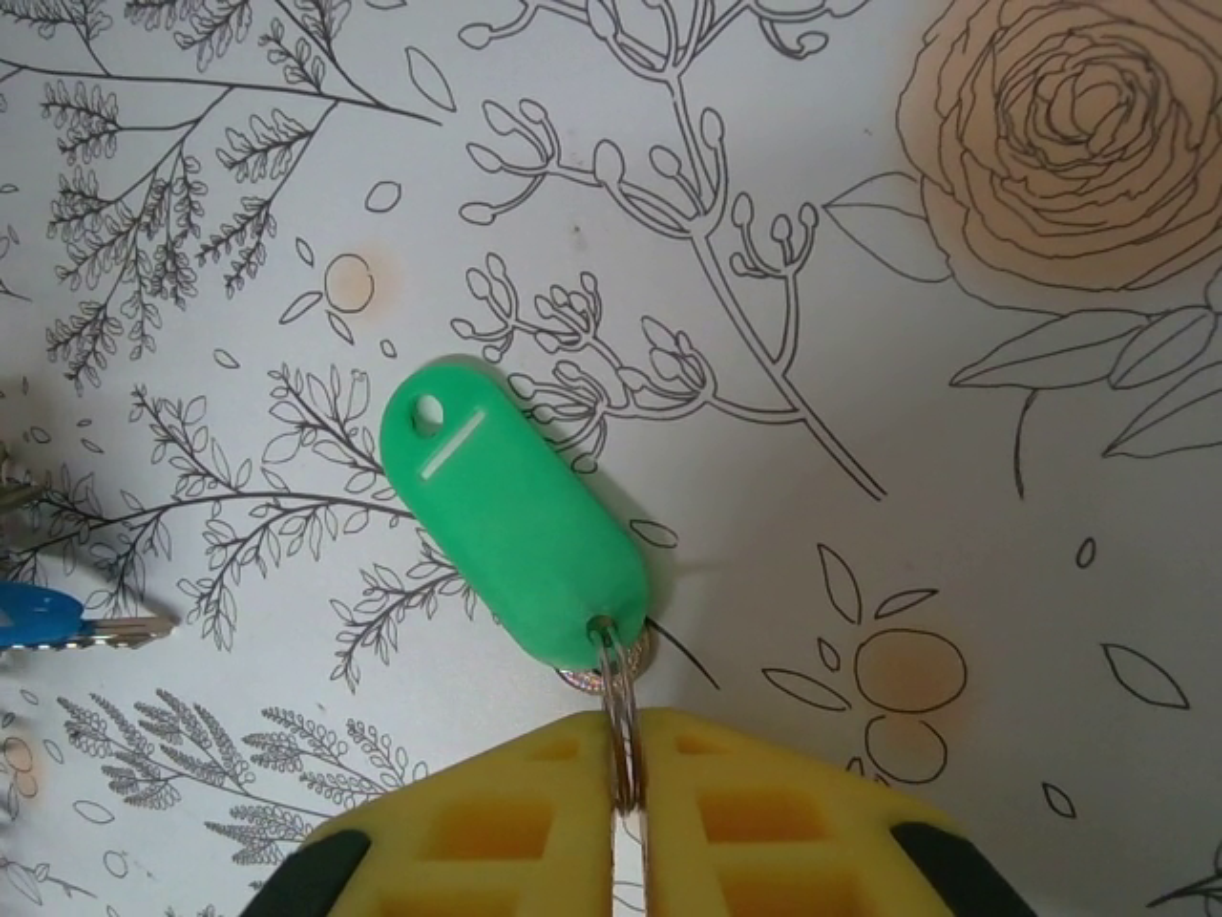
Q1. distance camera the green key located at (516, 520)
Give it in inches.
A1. 3.9

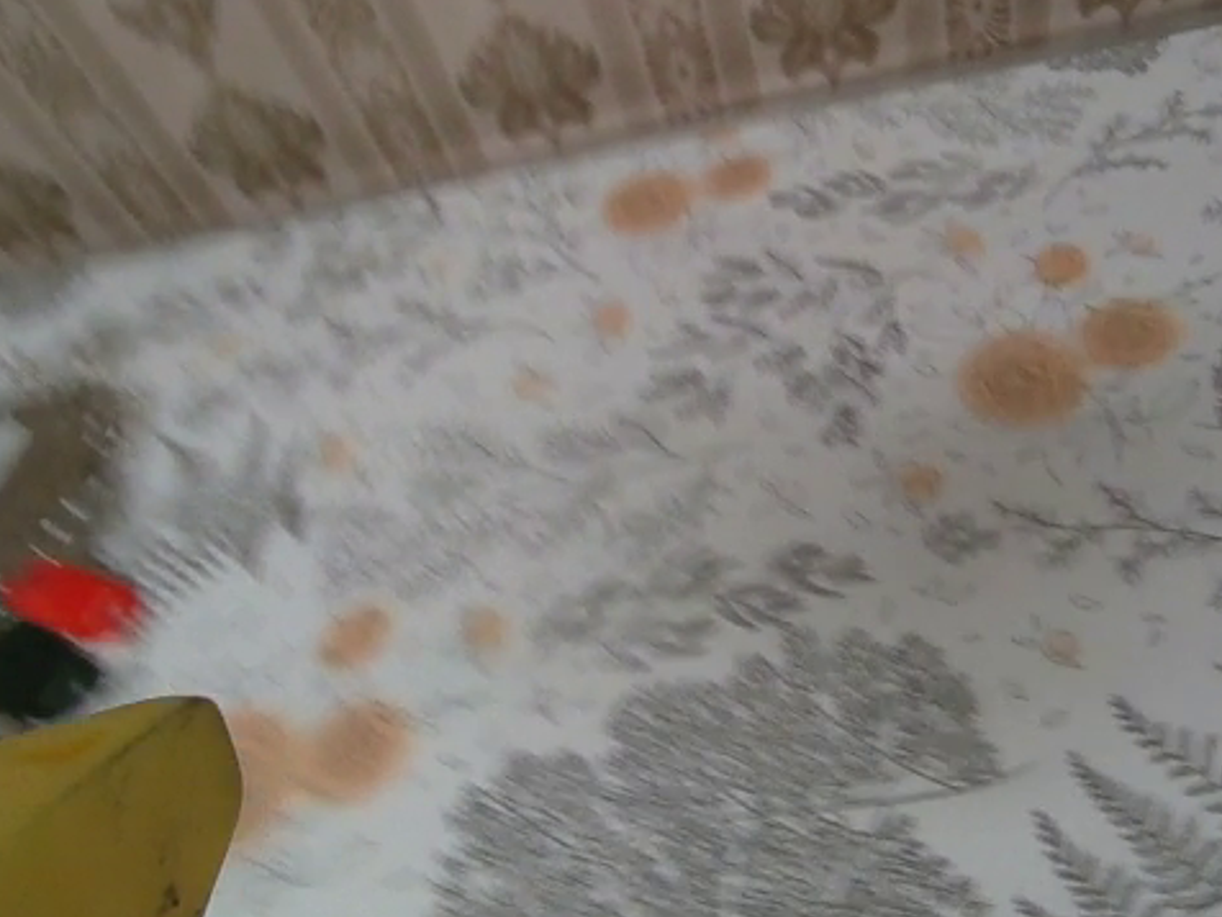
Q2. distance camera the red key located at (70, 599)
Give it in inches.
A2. 13.6

